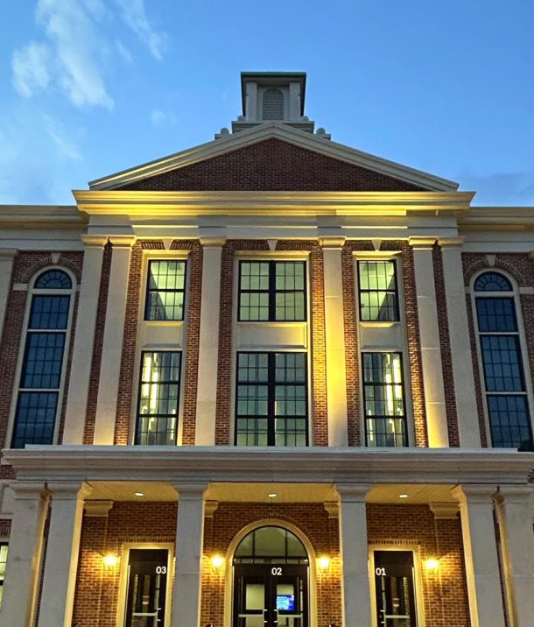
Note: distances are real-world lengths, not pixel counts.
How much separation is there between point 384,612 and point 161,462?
771cm

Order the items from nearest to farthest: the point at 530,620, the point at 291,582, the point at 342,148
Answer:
the point at 530,620
the point at 291,582
the point at 342,148

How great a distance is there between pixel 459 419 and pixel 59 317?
1255 centimetres

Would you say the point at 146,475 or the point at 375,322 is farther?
the point at 375,322

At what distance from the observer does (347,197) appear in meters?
22.5

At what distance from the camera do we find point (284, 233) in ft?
73.5

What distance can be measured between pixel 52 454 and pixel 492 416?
12.7 meters

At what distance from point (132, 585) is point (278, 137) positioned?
1442cm

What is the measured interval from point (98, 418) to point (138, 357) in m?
2.17

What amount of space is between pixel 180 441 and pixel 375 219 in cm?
919

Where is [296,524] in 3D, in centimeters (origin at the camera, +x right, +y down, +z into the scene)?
(81, 583, 1995)

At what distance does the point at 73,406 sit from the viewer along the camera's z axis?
67.1 ft

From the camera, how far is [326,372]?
68.4ft

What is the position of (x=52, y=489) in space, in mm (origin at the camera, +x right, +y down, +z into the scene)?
(-5175, 4250, 17255)

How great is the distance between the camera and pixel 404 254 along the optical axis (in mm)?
22481

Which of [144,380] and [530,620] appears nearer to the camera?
[530,620]

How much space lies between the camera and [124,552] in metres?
19.8

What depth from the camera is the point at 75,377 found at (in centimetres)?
2080

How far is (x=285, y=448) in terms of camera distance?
1755cm

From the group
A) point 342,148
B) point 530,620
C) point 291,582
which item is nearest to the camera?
point 530,620

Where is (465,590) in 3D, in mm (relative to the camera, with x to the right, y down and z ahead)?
(5358, 7484, 19574)

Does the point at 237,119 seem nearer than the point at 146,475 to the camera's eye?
No

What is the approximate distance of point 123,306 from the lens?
21.5 m
